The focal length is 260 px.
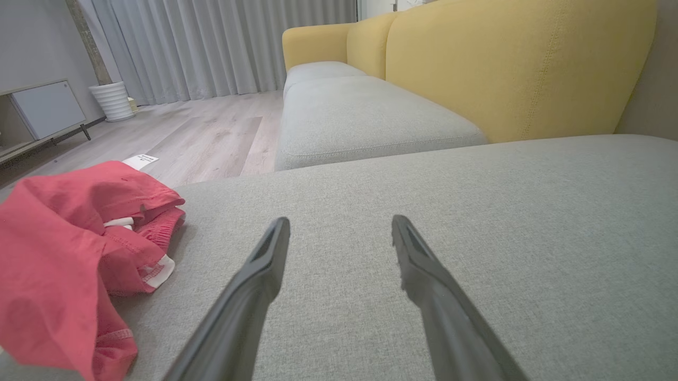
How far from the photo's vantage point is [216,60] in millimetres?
3266

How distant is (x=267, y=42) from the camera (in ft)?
10.703

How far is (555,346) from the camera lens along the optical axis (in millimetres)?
176

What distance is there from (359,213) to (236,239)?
146 mm

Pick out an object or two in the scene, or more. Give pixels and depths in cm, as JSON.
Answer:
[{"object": "garment", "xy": [69, 254], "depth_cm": 17.8}]

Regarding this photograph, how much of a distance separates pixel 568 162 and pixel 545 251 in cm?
23.8

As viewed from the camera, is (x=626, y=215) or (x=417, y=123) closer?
(x=626, y=215)

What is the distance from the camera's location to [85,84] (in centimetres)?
253.3

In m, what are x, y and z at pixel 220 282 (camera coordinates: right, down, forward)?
(-0.112, 0.077, 0.243)

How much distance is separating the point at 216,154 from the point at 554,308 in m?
1.734

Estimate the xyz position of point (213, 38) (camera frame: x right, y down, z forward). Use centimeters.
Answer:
(-156.8, -204.3, 314.1)

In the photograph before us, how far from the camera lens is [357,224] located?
0.973ft

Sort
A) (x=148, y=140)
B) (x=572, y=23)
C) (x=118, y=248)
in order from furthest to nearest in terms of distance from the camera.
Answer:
(x=148, y=140), (x=572, y=23), (x=118, y=248)

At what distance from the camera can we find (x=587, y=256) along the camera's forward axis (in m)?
0.231

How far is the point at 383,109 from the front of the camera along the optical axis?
2.518ft

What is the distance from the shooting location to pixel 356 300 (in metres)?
0.217

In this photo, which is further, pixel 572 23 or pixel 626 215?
pixel 572 23

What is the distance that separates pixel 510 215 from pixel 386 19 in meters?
1.648
